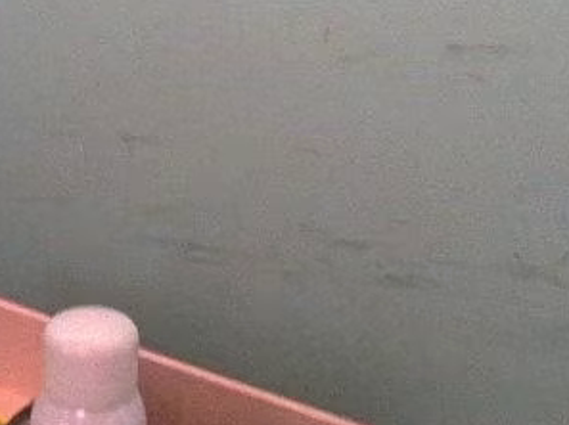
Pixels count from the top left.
Hey, which is nearer the camera, the point at (307, 316) or the point at (127, 341)?
The point at (127, 341) is nearer the lens.
How far off is the point at (156, 67) from whoever took this picture?
Around 41.5 cm.
How far away does the point at (483, 67) sit from the point where this was shot?
37.2 cm or so.
